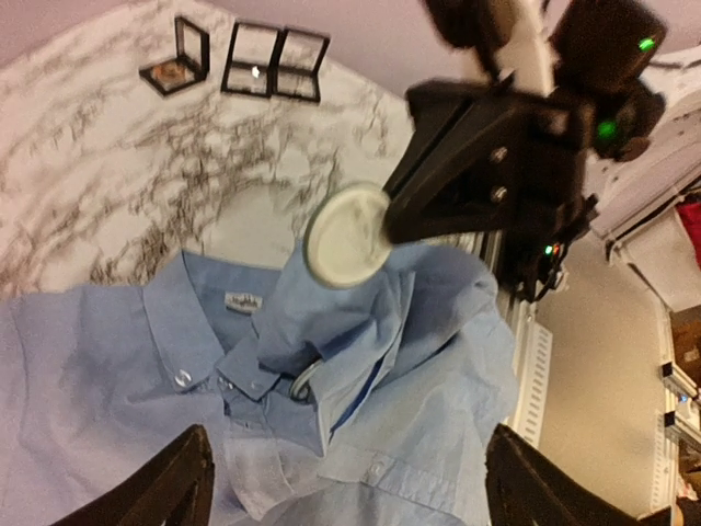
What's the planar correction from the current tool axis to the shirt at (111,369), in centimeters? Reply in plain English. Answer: It's 18 cm left and 9 cm down in the gripper's frame.
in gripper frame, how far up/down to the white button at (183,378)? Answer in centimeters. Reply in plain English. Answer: The gripper should go 10 cm down.
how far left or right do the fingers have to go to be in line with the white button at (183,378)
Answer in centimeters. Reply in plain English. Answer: 12 cm left, roughly.
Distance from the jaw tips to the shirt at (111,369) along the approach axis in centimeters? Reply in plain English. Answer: 11 cm more.
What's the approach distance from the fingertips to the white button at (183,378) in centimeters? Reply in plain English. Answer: I'd say 13 cm.
